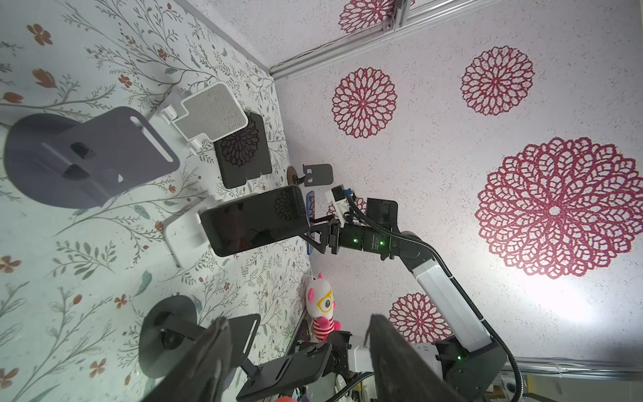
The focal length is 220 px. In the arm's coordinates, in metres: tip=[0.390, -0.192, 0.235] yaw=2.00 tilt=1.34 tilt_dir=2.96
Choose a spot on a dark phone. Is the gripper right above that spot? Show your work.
Dark phone: at (258, 219)
Spot straight below the gripper: (19, 325)
Error right in the picture ≈ 0.155 m
Error up in the picture ≈ 0.120 m
Picture right, in the arm's axes = (cos(yaw), sin(yaw)) = (cos(2.00), sin(2.00)) = (-0.416, 0.909)
Picture up, in the arm's axes = (-sin(yaw), cos(yaw)) = (-0.909, -0.416)
Move = error right · picture right + error up · picture up = 0.155 · (-0.416, 0.909) + 0.120 · (-0.909, -0.416) = (-0.174, 0.091) m
Target = tip + move = (0.390, -0.192) + (-0.174, 0.091) = (0.216, -0.101) m
Length of the move = √((-0.174)² + 0.091²) = 0.196 m
Lined up (within 0.02 m)? 0.196 ≥ 0.02, so no
